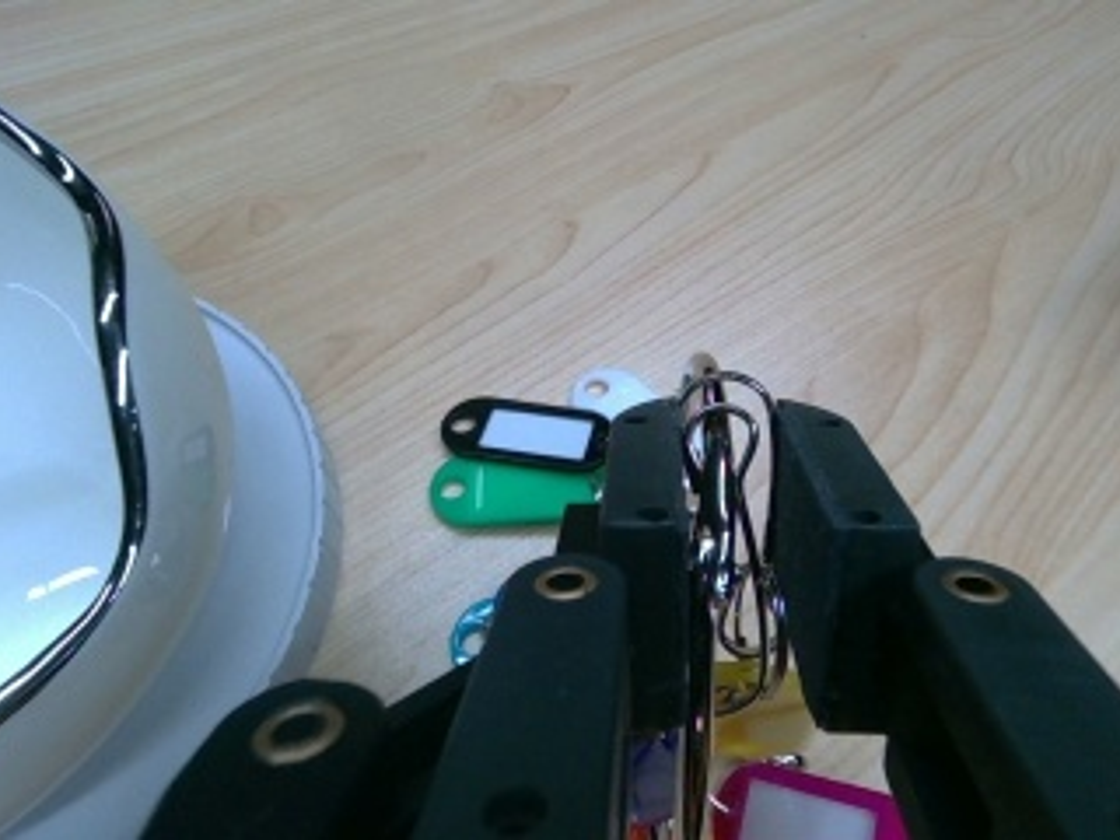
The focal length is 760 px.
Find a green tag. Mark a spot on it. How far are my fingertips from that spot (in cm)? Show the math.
Where the fingertips would meet: at (720, 464), depth ≈ 11.2 cm
Green tag: at (488, 495), depth ≈ 19.3 cm
Ahead = object depth - fingertip depth = 19.3 - 11.2 = 8.1 cm
Right of the fingertips ≈ -5.1 cm
Down from the fingertips ≈ 1.3 cm
Straight-line distance = sqrt(ahead^2 + right^2 + down^2) = sqrt(8.1^2 + (-5.1)^2 + 1.3^2) = 9.7 cm
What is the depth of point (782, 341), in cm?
23.5
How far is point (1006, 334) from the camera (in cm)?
24.7
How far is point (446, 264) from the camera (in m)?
0.24
